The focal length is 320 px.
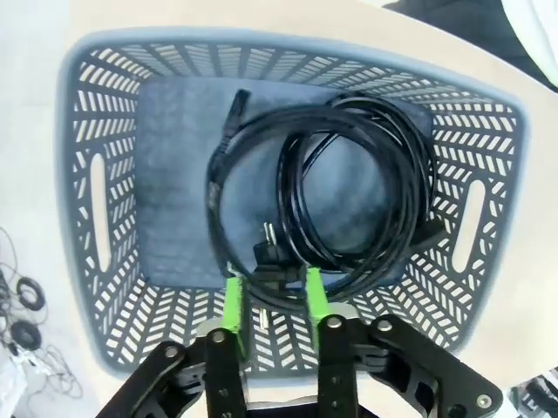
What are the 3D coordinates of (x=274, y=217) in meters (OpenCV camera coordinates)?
(-0.006, 0.003, 0.292)

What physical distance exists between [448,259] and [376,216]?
87 mm

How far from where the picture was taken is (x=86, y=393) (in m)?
0.34

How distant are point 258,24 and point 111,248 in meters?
0.22

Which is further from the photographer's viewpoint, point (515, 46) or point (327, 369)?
point (515, 46)

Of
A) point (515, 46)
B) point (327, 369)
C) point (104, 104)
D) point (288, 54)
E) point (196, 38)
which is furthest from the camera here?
point (515, 46)

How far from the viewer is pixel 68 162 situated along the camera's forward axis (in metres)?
0.14

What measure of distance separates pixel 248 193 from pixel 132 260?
0.12 m

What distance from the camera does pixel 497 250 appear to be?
204 mm

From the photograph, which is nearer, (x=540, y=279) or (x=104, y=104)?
(x=104, y=104)

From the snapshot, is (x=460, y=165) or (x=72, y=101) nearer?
(x=72, y=101)

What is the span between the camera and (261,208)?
0.29 m

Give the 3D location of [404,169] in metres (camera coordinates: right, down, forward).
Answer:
(0.114, -0.041, 0.274)

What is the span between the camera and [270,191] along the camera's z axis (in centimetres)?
28.5

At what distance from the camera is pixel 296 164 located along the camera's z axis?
0.878ft

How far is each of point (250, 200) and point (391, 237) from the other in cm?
13.9

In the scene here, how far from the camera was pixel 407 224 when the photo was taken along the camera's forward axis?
0.28 metres

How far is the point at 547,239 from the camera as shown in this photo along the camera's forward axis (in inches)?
15.12

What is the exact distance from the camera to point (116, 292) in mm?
220

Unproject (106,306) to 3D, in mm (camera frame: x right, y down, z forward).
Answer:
(-126, 68, 199)

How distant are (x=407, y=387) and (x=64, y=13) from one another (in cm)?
36.5

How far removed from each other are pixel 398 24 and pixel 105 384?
556mm

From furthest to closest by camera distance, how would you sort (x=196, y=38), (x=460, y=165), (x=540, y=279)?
(x=540, y=279) → (x=460, y=165) → (x=196, y=38)
